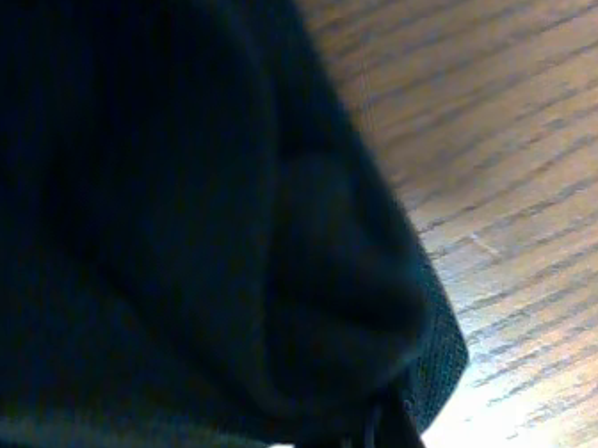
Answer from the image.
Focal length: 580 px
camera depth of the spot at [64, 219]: 3.4 inches
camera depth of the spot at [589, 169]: 3.5 inches
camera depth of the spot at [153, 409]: 3.7 inches
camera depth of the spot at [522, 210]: 3.6 inches
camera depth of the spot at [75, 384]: 3.6 inches
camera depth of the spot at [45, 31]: 3.1 inches
